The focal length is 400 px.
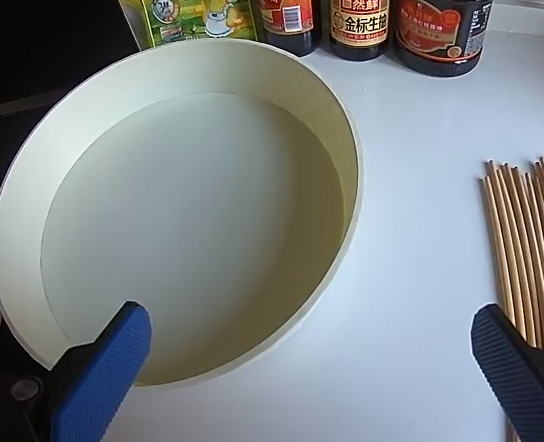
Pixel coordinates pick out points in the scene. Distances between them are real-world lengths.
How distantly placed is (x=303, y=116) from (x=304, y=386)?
213 mm

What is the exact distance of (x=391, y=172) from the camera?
32.7 centimetres

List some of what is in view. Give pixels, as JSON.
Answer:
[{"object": "round cream basin", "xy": [339, 214]}]

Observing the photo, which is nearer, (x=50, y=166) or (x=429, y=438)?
(x=429, y=438)

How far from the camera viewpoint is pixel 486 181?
0.999 feet

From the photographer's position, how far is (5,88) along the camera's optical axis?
0.441 m

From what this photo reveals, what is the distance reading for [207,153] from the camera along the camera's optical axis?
333mm

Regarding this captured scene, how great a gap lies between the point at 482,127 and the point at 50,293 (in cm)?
41.2

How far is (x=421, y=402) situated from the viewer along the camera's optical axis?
23.7 centimetres

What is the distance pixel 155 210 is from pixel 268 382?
0.518 feet

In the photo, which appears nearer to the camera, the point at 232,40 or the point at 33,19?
the point at 232,40

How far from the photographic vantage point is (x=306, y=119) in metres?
0.326

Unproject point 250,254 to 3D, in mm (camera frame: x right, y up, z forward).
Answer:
(-15, -23, 282)

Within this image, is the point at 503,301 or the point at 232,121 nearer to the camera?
the point at 503,301

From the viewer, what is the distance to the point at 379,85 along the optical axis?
1.241 feet

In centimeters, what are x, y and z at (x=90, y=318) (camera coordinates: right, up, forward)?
(-13.8, -7.4, 27.6)

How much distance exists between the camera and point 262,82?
13.22 inches

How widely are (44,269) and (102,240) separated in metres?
0.063
